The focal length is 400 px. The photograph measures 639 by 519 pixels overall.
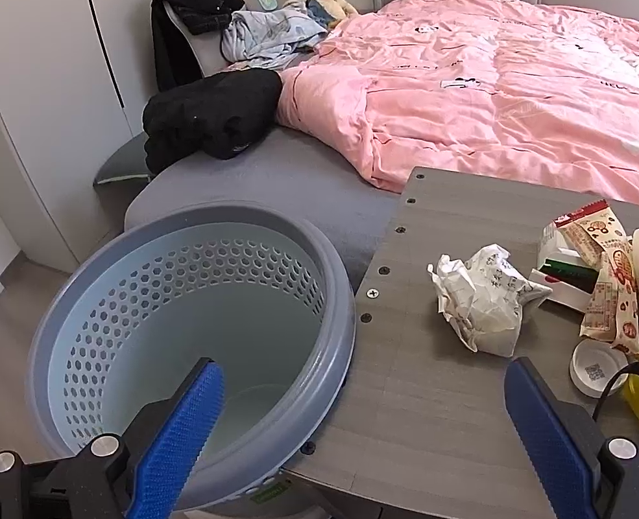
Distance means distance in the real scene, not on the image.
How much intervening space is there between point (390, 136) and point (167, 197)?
43.1 centimetres

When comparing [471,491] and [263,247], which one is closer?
[471,491]

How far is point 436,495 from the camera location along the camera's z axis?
173mm

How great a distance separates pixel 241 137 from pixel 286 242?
472 millimetres

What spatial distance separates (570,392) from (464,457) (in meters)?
0.079

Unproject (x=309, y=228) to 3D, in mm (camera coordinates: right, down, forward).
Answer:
(-8, -23, 302)

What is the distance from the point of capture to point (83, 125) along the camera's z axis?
124.8cm

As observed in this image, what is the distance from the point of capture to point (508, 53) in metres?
0.989

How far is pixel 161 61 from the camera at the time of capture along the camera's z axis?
139.2cm

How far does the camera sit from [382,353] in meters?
0.244

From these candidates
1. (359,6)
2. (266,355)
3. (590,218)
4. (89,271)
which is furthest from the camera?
(359,6)

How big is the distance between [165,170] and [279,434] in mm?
766

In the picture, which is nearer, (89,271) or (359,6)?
(89,271)

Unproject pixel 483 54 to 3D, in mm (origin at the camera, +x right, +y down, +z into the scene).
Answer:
(465, -609, 989)

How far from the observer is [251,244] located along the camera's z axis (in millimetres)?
363

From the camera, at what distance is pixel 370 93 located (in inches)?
31.24

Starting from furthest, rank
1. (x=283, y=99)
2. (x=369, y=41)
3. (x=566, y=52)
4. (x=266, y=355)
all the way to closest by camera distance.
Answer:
1. (x=369, y=41)
2. (x=566, y=52)
3. (x=283, y=99)
4. (x=266, y=355)

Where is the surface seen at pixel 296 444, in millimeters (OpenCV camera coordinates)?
(-14, 96, 193)

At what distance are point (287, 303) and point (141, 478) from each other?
0.313 metres

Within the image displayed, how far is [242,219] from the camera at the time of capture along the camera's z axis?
13.64 inches

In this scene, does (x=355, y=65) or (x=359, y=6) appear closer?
(x=355, y=65)

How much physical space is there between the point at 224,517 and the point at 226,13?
5.404ft

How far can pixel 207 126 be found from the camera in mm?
701
